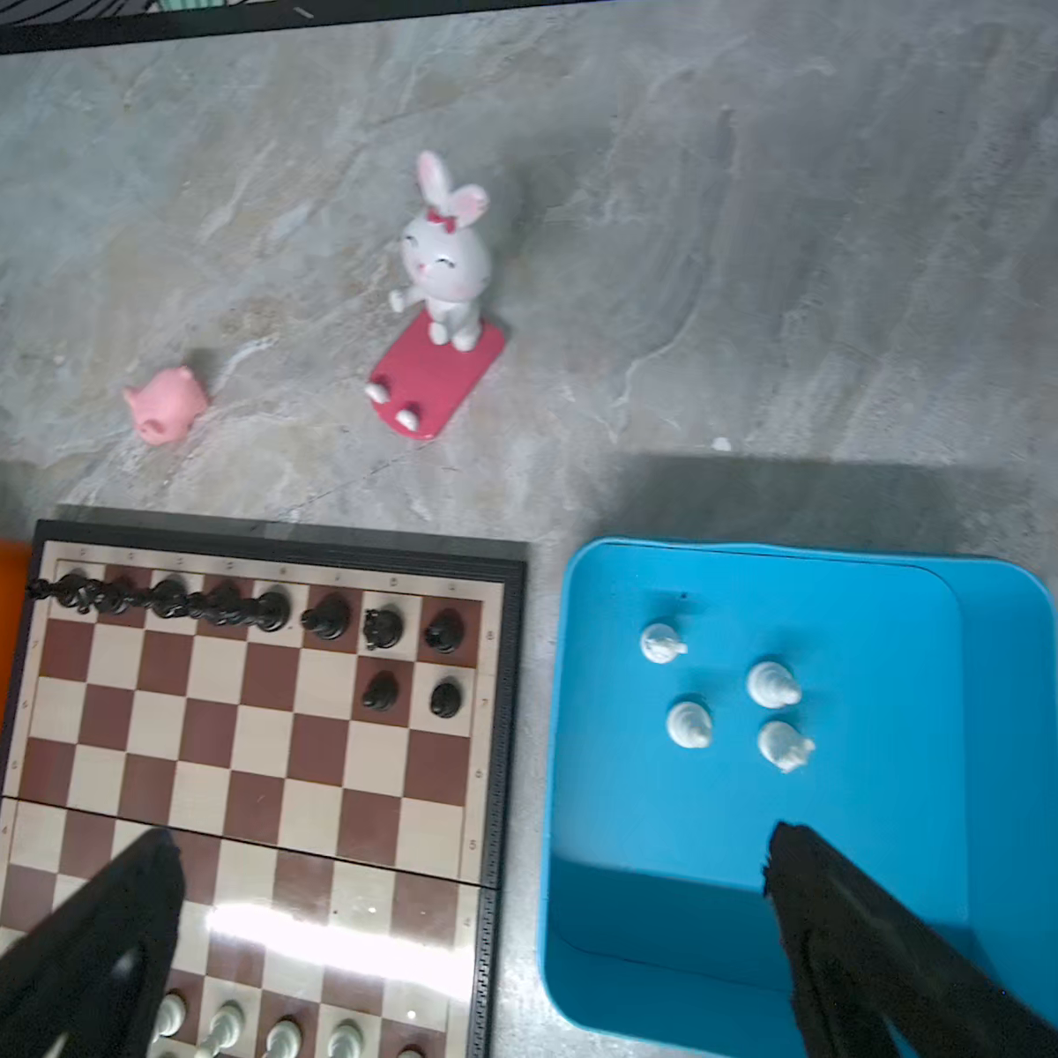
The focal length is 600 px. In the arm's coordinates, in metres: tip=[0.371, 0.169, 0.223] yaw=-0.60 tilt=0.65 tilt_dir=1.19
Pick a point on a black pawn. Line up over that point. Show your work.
Black pawn: pixel (380, 696)
Spot straight below the gripper: (535, 702)
Gap right in the picture ≈ -0.072 m
Gap up in the picture ≈ 0.005 m
Picture right, in the arm's axes = (cos(yaw), sin(yaw)) = (cos(-0.60), sin(-0.60)) = (0.825, -0.565)
Picture up, in the arm's axes = (-sin(yaw), cos(yaw)) = (0.565, 0.825)
Move = gap right × picture right + gap up × picture up = -0.072 × (0.825, -0.565) + 0.005 × (0.565, 0.825) = (-0.057, 0.045) m
Target = tip + move = (0.371, 0.169) + (-0.057, 0.045) = (0.314, 0.214) m
Distance to move = √((-0.057)² + 0.045²) = 0.073 m
Lined up to begin with (within 0.02 m)? 0.073 ≥ 0.02, so no
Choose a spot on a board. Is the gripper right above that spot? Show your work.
Board: pixel (204, 729)
Spot straight below the gripper: (535, 702)
Gap right in the picture ≈ -0.174 m
Gap up in the picture ≈ -0.013 m
Picture right, in the arm's axes = (cos(yaw), sin(yaw)) = (cos(-0.60), sin(-0.60)) = (0.825, -0.565)
Picture up, in the arm's axes = (-sin(yaw), cos(yaw)) = (0.565, 0.825)
Move = gap right × picture right + gap up × picture up = -0.174 × (0.825, -0.565) + (-0.013) × (0.565, 0.825) = (-0.151, 0.088) m
Target = tip + move = (0.371, 0.169) + (-0.151, 0.088) = (0.220, 0.257) m
Distance to move = √((-0.151)² + 0.088²) = 0.175 m
Lined up (within 0.02 m)? 0.175 ≥ 0.02, so no
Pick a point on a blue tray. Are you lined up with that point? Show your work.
Blue tray: pixel (915, 644)
Spot straight below the gripper: (535, 702)
Gap right in the picture ≈ 0.175 m
Gap up in the picture ≈ 0.025 m
Picture right, in the arm's axes = (cos(yaw), sin(yaw)) = (cos(-0.60), sin(-0.60)) = (0.825, -0.565)
Picture up, in the arm's axes = (-sin(yaw), cos(yaw)) = (0.565, 0.825)
Move = gap right × picture right + gap up × picture up = 0.175 × (0.825, -0.565) + 0.025 × (0.565, 0.825) = (0.158, -0.078) m
Target = tip + move = (0.371, 0.169) + (0.158, -0.078) = (0.529, 0.091) m
Distance to move = √(0.158² + (-0.078)²) = 0.176 m
Lined up (within 0.02 m)? 0.176 ≥ 0.02, so no
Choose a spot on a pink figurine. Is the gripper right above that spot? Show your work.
Pink figurine: pixel (168, 402)
Spot straight below the gripper: (535, 702)
Gap right in the picture ≈ -0.199 m
Gap up in the picture ≈ 0.152 m
Picture right, in the arm's axes = (cos(yaw), sin(yaw)) = (cos(-0.60), sin(-0.60)) = (0.825, -0.565)
Picture up, in the arm's axes = (-sin(yaw), cos(yaw)) = (0.565, 0.825)
Move = gap right × picture right + gap up × picture up = -0.199 × (0.825, -0.565) + 0.152 × (0.565, 0.825) = (-0.078, 0.238) m
Target = tip + move = (0.371, 0.169) + (-0.078, 0.238) = (0.293, 0.407) m
Distance to move = √((-0.078)² + 0.238²) = 0.250 m
Lined up (within 0.02 m)? 0.250 ≥ 0.02, so no
